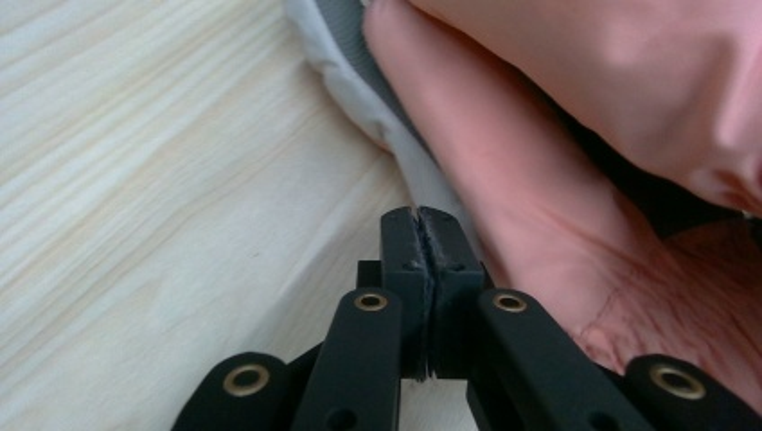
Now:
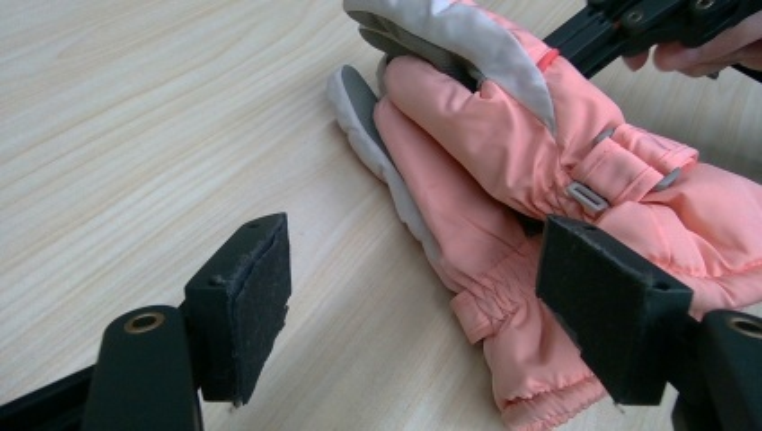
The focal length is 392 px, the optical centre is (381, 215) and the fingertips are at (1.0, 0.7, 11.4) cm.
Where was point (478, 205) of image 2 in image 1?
[569, 182]
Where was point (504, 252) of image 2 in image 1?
[623, 278]
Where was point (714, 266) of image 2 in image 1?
out of view
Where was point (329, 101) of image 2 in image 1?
[291, 24]
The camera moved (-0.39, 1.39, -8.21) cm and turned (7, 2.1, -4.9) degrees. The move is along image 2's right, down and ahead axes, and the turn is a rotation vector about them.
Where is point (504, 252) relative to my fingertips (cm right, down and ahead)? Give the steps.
Match in image 1: (623, 278)
Lens distortion: small
Corrected for the turn = (623, 278) rotated by (-7, -2.1, 4.9) degrees = (602, 347)
Parallax in x = 602 - 504 = 98 px
Pixels from centre = 602 - 381 = 221 px
Depth = (focal length * move right - pixels from centre * move ahead) / parallax = (392 * (-0.39) - 221 * (-8.21)) / 98 = (-152.88 - (-1814.41)) / 98 = 1661.53 / 98 = 17.0 cm
Right of the camera = (x - centre x) * depth / focal length = (504 - 381) * 17.0 / 392 = 5.3 cm
Down from the camera = (y - centre y) * depth / focal length = (252 - 215) * 17.0 / 392 = 1.6 cm
Offset = (right, down, depth) - fingertips = (5.3, 1.6, 17.0) - (1.0, 0.7, 11.4) = (4.3, 0.9, 5.6) cm
Would the fingertips close on that exact spot? no
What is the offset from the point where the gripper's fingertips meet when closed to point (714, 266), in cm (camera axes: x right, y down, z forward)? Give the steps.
Match in image 1: out of view, so can't triangulate
Depth ~ 10.7 cm
Right of the camera = (x - centre x) * depth / focal length = (714 - 381) * 10.7 / 392 = 9.1 cm
Down from the camera = (y - centre y) * depth / focal length = (266 - 215) * 10.7 / 392 = 1.4 cm
Offset = (right, down, depth) - fingertips = (9.1, 1.4, 10.7) - (1.0, 0.7, 11.4) = (8.1, 0.7, -0.7) cm
Would the fingertips close on that exact spot? no
